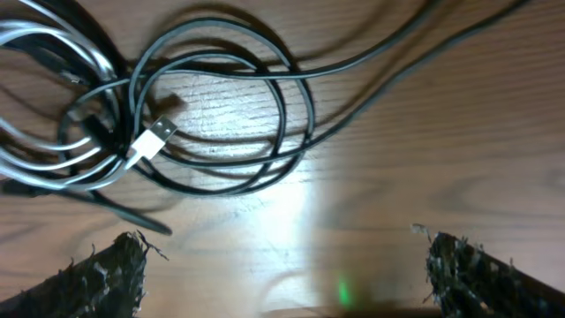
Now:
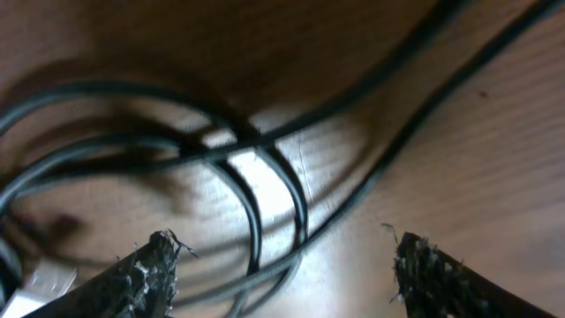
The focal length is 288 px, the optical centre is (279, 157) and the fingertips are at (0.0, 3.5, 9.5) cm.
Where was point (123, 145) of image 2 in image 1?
[223, 58]
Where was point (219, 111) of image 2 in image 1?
[284, 52]
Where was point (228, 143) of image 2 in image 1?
[283, 71]
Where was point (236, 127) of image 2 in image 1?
[289, 64]
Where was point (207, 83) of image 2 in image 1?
[283, 35]
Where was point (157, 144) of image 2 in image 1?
[243, 62]
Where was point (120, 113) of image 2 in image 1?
[230, 40]
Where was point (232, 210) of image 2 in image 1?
[270, 116]
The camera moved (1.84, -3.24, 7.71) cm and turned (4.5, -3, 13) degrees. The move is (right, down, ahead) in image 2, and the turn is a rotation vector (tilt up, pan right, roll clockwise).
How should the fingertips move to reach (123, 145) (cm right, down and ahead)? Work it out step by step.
In image 1: (223, 58)
Lens distortion: small
Corrected for the turn = (223, 58) rotated by (-4.5, 3, -13) degrees = (222, 96)
Disparity in x = 222 − 123 = 99 px
Pixels from centre = 222 − 279 = -57 px
Depth = (focal length × move right − pixels from centre × move ahead) ÷ disparity = (288 × 1.84 − (-57) × 7.71) ÷ 99 = (529.92 − (-439.47)) ÷ 99 = 969.39 ÷ 99 = 9.8 cm
Right of the camera = (x − centre x) × depth ÷ focal length = (123 − 279) × 9.8 ÷ 288 = -5.3 cm
Down from the camera = (y − centre y) × depth ÷ focal length = (145 − 157) × 9.8 ÷ 288 = -0.4 cm
From the fingertips = (right, down, depth) − fingertips = (-5.3, -0.4, 9.8) − (0.0, 3.5, 9.5) = (-5.3, -3.9, 0.3) cm
Between the fingers? no
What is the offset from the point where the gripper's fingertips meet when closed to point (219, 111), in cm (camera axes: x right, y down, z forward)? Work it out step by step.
In image 1: (284, 52)
Lens distortion: small
Corrected for the turn = (284, 52) rotated by (-4.5, 3, -13) degrees = (278, 77)
Disparity in x = 278 − 219 = 59 px
Pixels from centre = 278 − 279 = -1 px
Depth = (focal length × move right − pixels from centre × move ahead) ÷ disparity = (288 × 1.84 − (-1) × 7.71) ÷ 59 = (529.92 − (-7.71)) ÷ 59 = 537.63 ÷ 59 = 9.1 cm
Right of the camera = (x − centre x) × depth ÷ focal length = (219 − 279) × 9.1 ÷ 288 = -1.9 cm
Down from the camera = (y − centre y) × depth ÷ focal length = (111 − 157) × 9.1 ÷ 288 = -1.5 cm
From the fingertips = (right, down, depth) − fingertips = (-1.9, -1.5, 9.1) − (0.0, 3.5, 9.5) = (-1.9, -5.0, -0.4) cm
Between the fingers? no
